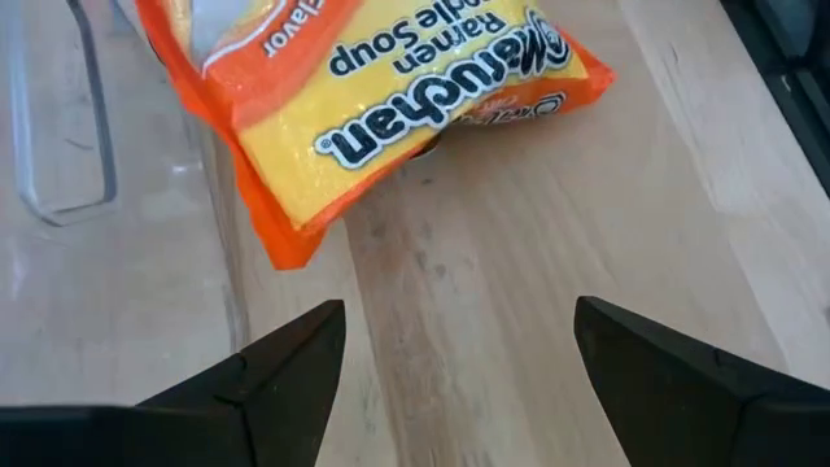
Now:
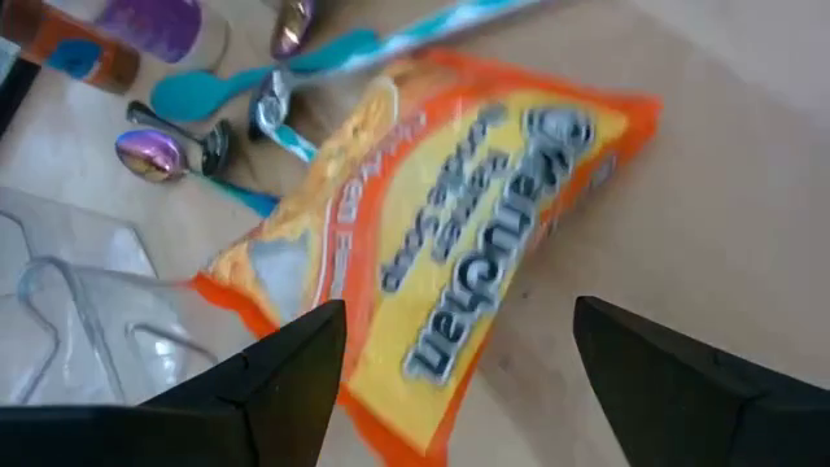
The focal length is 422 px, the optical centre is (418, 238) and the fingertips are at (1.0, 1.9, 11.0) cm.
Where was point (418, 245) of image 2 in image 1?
[386, 48]
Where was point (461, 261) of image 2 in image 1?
[422, 79]
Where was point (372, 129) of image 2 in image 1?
out of view
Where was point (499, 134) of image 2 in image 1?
[503, 5]
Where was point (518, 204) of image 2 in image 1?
[496, 61]
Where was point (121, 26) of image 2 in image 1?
out of view
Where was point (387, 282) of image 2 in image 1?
[336, 63]
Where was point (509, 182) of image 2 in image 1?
[497, 40]
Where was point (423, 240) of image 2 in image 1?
[393, 46]
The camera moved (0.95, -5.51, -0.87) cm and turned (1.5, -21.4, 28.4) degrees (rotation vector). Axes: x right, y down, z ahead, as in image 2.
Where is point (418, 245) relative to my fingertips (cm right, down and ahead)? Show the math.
Match in image 1: (386, 48)
Lens distortion: small
Without the rotation = (386, 48) rotated by (-1.5, 21.4, -28.4) degrees = (455, 60)
Shift in y = 60 - 245 = -185 px
Pixels from centre = 60 - 238 = -178 px
Depth = (focal length * move down - pixels from centre * move ahead) / shift = (422 * (-5.51) - (-178) * (-0.87)) / (-185) = (-2325.22 - 154.86) / (-185) = -2480.08 / (-185) = 13.4 cm
Right of the camera = (x - centre x) * depth / focal length = (418 - 418) * 13.4 / 422 = 0.0 cm
Down from the camera = (y - centre y) * depth / focal length = (245 - 238) * 13.4 / 422 = 0.2 cm
Offset = (right, down, depth) - fingertips = (0.0, 0.2, 13.4) - (1.0, 1.9, 11.0) = (-1.0, -1.7, 2.4) cm
Between the fingers? no
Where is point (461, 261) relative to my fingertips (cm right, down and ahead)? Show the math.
Match in image 1: (422, 79)
Lens distortion: small
Without the rotation = (422, 79) rotated by (-1.5, 21.4, -28.4) degrees = (501, 64)
Shift in y = 64 - 261 = -197 px
Pixels from centre = 64 - 238 = -174 px
Depth = (focal length * move down - pixels from centre * move ahead) / shift = (422 * (-5.51) - (-174) * (-0.87)) / (-197) = (-2325.22 - 151.38) / (-197) = -2476.6 / (-197) = 12.6 cm
Right of the camera = (x - centre x) * depth / focal length = (461 - 418) * 12.6 / 422 = 1.3 cm
Down from the camera = (y - centre y) * depth / focal length = (261 - 238) * 12.6 / 422 = 0.7 cm
Offset = (right, down, depth) - fingertips = (1.3, 0.7, 12.6) - (1.0, 1.9, 11.0) = (0.3, -1.2, 1.6) cm
Between the fingers? no
